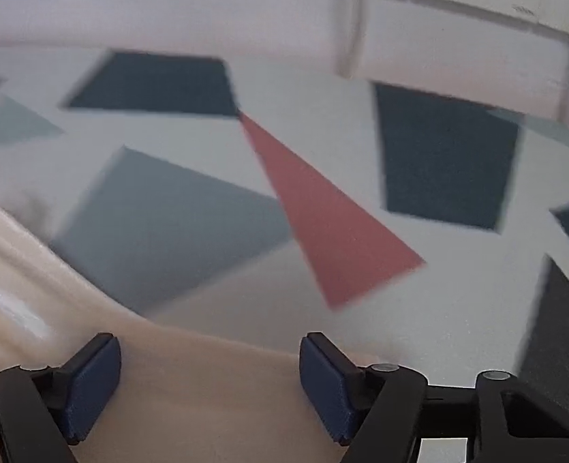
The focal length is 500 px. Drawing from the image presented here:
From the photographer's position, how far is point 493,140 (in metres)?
0.295

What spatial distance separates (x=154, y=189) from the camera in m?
0.242

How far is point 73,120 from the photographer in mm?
273

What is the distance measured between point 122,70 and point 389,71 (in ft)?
0.589

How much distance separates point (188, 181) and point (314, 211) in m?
0.064

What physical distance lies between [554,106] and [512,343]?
0.692ft

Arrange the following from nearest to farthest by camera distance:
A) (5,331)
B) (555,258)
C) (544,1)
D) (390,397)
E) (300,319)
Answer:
1. (390,397)
2. (5,331)
3. (300,319)
4. (555,258)
5. (544,1)

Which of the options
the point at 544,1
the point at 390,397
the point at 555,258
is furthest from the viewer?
the point at 544,1

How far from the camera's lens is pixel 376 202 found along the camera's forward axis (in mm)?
250

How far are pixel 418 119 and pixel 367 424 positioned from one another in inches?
10.00

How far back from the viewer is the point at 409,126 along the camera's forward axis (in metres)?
0.296

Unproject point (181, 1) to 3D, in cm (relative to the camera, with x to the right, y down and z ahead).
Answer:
(-6.5, -15.4, 31.0)

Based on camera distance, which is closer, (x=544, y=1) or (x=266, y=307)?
(x=266, y=307)

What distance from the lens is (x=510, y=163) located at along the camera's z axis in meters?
0.282

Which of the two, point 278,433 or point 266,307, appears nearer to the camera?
point 278,433

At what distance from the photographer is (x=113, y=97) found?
0.955ft

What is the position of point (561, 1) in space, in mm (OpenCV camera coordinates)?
(185, -144, 269)

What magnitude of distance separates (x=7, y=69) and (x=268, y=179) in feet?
0.701

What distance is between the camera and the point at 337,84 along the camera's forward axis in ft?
1.047

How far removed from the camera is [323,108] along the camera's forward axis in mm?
300

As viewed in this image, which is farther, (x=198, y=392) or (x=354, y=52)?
(x=354, y=52)

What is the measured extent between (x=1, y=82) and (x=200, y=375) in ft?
0.882

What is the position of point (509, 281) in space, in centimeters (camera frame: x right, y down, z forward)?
(10.7, 2.3, 22.4)
